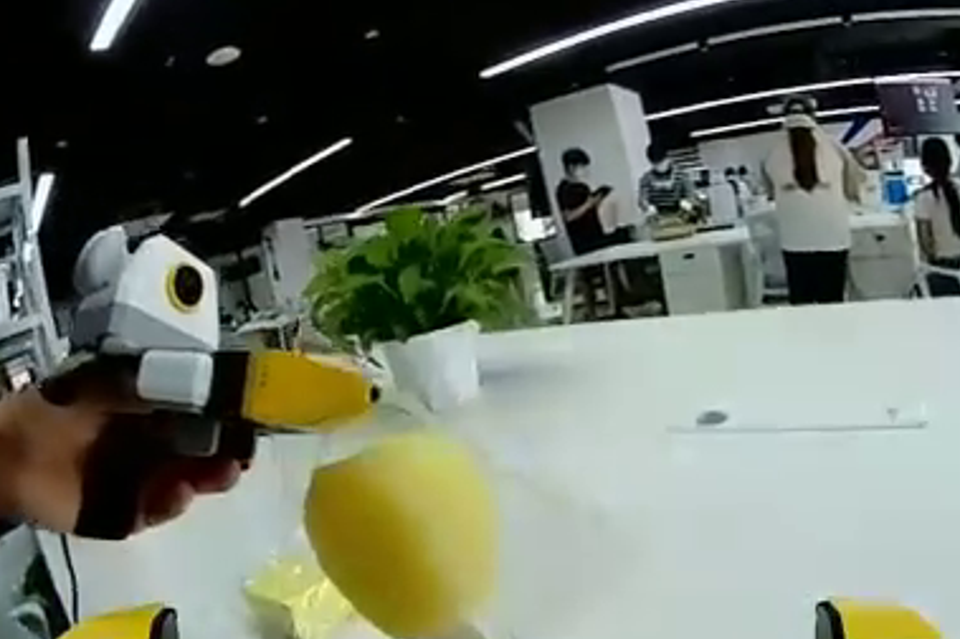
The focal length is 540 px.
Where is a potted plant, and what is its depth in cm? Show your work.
Position in the image: (419, 300)
Endpoints: (380, 351), (479, 219)
Span in pixels = √((479 − 380)² + (351 − 219)²) = 165 px
Physical span ≈ 25.5 cm
Distance = focal length × physical span / span in pixels = 540 × 25.5 / 165 = 83.5 cm
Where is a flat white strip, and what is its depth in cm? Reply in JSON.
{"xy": [799, 417], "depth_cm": 51.3}
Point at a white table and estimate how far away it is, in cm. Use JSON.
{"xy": [903, 541], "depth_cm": 28.1}
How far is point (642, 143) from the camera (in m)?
5.618
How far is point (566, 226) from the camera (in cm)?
444.1
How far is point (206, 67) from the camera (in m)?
2.809
